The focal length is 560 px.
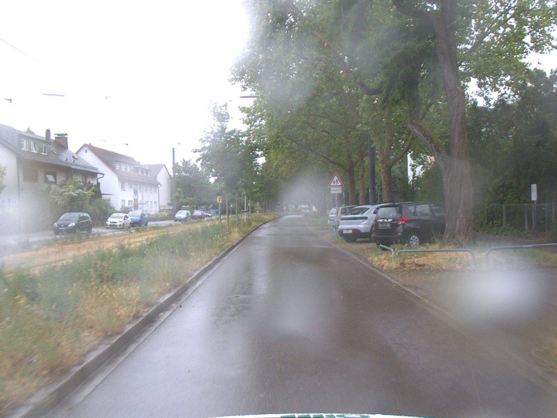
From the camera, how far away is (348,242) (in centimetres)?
2511

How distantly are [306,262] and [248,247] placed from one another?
27.8ft

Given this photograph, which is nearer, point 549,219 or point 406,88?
point 406,88

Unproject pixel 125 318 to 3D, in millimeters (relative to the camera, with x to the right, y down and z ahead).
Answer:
(-1933, 1320, 7166)

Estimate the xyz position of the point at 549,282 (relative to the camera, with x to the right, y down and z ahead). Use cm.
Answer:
(498, 128, 1020)

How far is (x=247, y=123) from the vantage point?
47078 millimetres

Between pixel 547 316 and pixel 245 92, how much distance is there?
79.7 feet

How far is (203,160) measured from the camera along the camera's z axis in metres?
31.2

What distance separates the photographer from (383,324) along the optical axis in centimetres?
751

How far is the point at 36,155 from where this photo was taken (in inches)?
2251

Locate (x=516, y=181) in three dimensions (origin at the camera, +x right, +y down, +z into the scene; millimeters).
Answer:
(9408, -1040, 21959)

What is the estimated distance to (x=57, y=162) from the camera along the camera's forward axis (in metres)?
60.5

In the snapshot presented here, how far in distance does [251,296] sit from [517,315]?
14.6 feet

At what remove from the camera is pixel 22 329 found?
6154 mm

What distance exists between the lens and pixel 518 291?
9524 mm

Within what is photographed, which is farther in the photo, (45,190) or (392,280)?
(45,190)

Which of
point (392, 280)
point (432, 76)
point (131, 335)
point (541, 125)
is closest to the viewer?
point (131, 335)

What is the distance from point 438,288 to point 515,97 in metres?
15.2

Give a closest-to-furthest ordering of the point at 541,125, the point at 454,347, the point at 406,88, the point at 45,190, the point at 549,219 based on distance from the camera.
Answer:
the point at 454,347 < the point at 406,88 < the point at 549,219 < the point at 541,125 < the point at 45,190

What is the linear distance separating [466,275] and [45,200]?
5094 centimetres

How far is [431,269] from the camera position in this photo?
1308cm

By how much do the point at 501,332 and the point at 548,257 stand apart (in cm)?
730

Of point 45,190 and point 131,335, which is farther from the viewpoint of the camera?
point 45,190
